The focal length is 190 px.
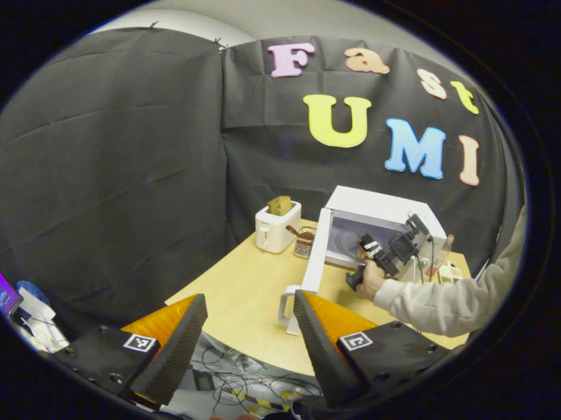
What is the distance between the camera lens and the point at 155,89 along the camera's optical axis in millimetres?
544

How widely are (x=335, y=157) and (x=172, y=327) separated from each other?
1.022m

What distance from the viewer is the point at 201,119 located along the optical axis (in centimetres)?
83.8

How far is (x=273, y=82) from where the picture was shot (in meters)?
0.851

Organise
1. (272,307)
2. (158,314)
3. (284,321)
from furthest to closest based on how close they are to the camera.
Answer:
(272,307) → (284,321) → (158,314)

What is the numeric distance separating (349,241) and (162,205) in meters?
0.878

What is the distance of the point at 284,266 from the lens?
27.11 inches

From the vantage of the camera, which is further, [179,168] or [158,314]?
[179,168]

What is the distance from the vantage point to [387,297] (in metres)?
0.292

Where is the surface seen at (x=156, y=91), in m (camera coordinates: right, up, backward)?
(-0.541, 0.655, -0.557)

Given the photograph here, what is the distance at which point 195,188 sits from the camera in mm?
916

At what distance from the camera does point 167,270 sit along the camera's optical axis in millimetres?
828

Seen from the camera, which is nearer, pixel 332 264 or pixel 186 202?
pixel 332 264

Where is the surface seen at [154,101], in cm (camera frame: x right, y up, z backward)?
(-54.6, 58.5, -57.1)

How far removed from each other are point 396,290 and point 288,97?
1.071 metres

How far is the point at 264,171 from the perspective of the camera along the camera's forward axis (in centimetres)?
107.3

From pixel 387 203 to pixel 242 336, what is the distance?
0.722 metres
